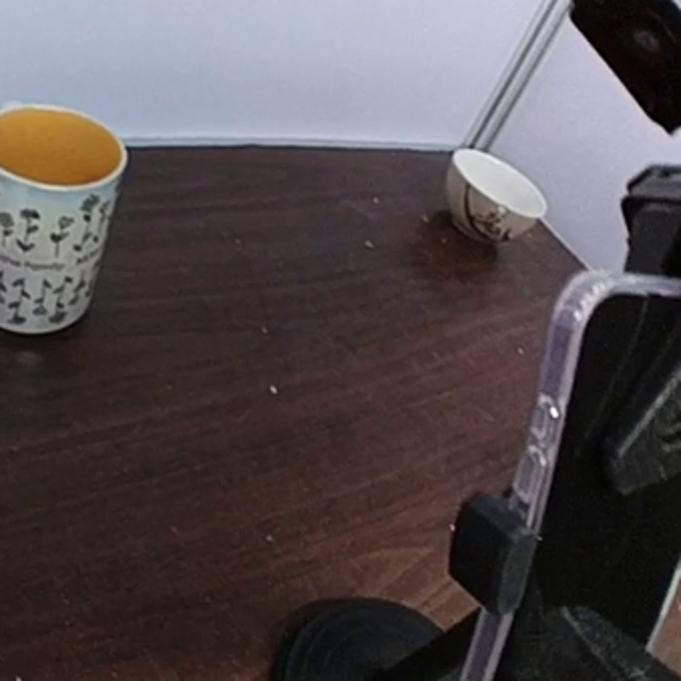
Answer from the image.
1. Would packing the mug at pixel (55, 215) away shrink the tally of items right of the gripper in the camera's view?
no
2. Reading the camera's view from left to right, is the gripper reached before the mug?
no
